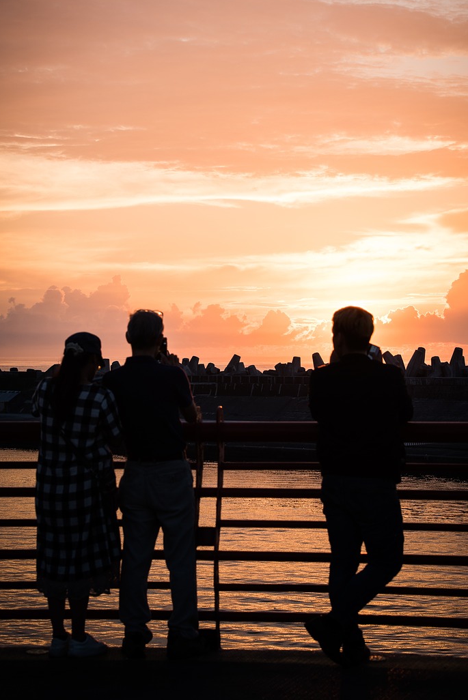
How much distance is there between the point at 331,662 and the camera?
5.04 m

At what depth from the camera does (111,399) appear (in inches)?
194

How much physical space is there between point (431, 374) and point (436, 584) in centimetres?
4771

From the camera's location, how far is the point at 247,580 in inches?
619

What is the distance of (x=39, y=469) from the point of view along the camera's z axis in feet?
16.3

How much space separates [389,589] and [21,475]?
38304 millimetres

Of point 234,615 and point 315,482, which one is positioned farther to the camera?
point 315,482

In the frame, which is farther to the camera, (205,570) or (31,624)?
(205,570)

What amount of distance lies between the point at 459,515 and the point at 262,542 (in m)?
7.79

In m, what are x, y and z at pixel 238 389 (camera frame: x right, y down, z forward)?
(0.37, 3.09, 70.23)

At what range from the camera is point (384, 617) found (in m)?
5.41

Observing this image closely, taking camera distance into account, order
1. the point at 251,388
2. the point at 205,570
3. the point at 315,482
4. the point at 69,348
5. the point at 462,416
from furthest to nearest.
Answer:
the point at 251,388, the point at 462,416, the point at 315,482, the point at 205,570, the point at 69,348

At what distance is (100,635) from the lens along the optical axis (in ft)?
36.2

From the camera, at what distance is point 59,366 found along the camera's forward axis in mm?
4980

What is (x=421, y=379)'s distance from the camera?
5920cm

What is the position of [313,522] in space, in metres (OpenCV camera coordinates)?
(0.49, 1.05, 5.55)

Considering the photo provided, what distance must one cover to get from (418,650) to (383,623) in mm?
6368

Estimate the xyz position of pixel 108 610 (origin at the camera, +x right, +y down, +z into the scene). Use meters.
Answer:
(-0.74, 1.54, 5.38)

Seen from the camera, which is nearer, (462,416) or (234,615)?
(234,615)

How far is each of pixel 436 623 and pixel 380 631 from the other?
774 centimetres

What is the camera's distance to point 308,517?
24.1 m

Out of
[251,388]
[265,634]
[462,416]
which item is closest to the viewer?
[265,634]

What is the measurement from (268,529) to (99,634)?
13252 millimetres
